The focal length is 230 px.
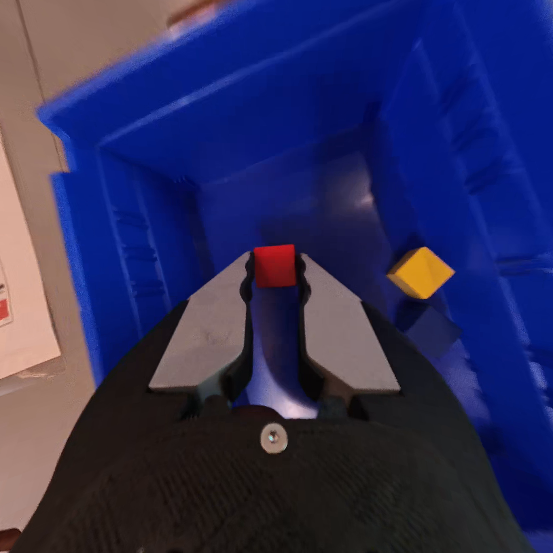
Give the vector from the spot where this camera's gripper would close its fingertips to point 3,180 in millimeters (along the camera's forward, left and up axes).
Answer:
(101, 298, 90)

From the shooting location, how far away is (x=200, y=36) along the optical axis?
0.347 feet

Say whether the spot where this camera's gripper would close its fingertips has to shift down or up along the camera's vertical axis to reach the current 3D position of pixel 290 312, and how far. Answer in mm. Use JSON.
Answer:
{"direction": "down", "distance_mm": 45}

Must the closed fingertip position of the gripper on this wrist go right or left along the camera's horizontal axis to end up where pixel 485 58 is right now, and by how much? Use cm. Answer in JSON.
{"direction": "right", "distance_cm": 9.1}

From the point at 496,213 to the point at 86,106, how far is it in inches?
8.44

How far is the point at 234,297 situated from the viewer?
0.313 ft

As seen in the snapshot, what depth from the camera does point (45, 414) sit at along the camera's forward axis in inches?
9.25

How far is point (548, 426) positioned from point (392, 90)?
0.724 feet

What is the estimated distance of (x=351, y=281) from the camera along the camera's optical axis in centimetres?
18.6

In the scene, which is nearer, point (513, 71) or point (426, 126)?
point (513, 71)

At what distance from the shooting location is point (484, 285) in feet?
0.444

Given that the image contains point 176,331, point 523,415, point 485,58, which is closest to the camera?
point 176,331

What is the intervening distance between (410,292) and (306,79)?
0.151 metres

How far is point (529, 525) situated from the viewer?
0.123 meters

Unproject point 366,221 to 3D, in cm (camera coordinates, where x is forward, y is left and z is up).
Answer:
(18.6, -7.2, 4.4)

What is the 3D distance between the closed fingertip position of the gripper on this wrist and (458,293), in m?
0.127

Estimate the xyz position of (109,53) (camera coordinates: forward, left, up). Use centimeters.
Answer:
(23.4, 16.8, 22.5)

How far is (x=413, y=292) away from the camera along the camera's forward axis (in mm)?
159

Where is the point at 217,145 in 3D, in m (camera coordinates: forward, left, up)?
(0.168, 0.043, 0.095)

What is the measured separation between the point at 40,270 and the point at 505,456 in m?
0.432

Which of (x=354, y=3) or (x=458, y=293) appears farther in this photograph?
(x=458, y=293)

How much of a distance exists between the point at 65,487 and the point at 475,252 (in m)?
0.189

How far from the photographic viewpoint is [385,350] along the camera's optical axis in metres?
0.074

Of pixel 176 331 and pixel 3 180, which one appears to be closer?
pixel 176 331

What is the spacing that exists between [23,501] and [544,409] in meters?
0.443

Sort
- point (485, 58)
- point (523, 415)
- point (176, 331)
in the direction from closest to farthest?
1. point (176, 331)
2. point (485, 58)
3. point (523, 415)

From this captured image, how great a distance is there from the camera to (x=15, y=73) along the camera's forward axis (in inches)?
10.03
